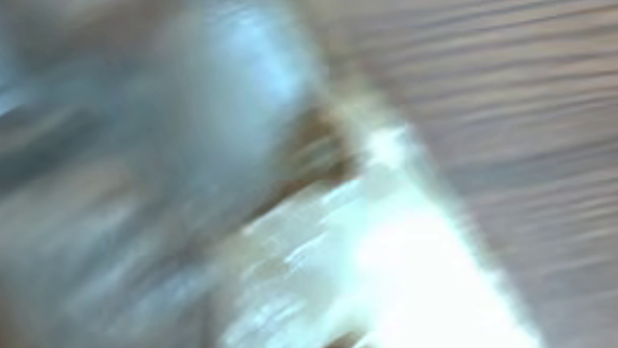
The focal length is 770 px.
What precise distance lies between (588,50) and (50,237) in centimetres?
16.9

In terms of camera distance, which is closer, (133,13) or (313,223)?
(133,13)

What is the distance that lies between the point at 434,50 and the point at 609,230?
0.278ft

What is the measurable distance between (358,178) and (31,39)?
0.099 meters

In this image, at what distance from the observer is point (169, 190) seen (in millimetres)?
233

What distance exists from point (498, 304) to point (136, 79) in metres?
0.133

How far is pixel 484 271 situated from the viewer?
0.804 feet

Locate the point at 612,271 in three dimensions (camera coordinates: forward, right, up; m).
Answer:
(0.247, 0.101, -0.032)

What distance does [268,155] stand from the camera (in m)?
0.230

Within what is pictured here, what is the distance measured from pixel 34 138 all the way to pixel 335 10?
3.62 inches

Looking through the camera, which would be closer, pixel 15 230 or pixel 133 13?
pixel 133 13

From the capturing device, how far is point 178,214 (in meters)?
0.236

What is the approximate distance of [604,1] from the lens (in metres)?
0.215

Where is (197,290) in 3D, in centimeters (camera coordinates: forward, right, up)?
(24.5, -3.3, -3.6)

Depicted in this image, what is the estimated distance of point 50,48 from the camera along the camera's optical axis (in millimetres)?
218

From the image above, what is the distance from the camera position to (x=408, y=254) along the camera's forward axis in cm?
24.2

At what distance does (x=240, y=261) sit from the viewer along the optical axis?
9.53 inches

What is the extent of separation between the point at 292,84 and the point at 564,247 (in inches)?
4.04

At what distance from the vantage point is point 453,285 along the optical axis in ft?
0.809

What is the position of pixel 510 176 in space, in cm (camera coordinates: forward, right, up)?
(23.4, 6.3, -0.1)

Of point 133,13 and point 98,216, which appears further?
point 98,216
